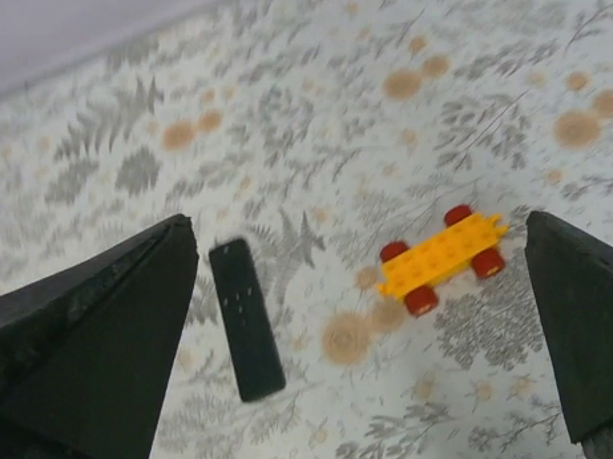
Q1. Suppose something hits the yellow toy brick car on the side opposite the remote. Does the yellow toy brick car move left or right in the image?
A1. Left

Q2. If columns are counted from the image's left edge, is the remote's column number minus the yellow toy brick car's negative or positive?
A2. Negative

